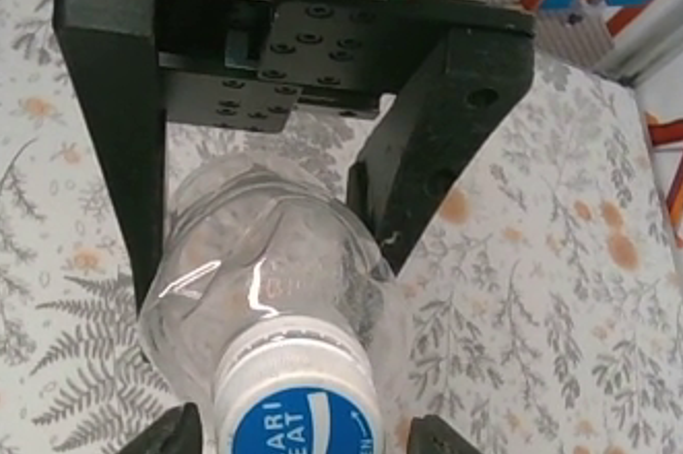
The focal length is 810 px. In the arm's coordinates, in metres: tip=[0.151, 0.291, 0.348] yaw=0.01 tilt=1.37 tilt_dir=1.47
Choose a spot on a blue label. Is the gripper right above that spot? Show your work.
Blue label: at (304, 444)
Spot straight below the gripper: (302, 431)
Error right in the picture ≈ -0.003 m
Error up in the picture ≈ -0.005 m
Picture right, in the arm's axes = (cos(yaw), sin(yaw)) = (cos(0.01), sin(0.01)) = (1.000, 0.010)
Picture up, in the arm's axes = (-sin(yaw), cos(yaw)) = (-0.010, 1.000)
Move = error right × picture right + error up × picture up = -0.003 × (1.000, 0.010) + (-0.005) × (-0.010, 1.000) = (-0.003, -0.005) m
Goal = tip + move = (0.151, 0.291) + (-0.003, -0.005) = (0.148, 0.286) m
Distance to move = √((-0.003)² + (-0.005)²) = 0.006 m
Lined up (within 0.02 m)? 0.006 < 0.02, so yes
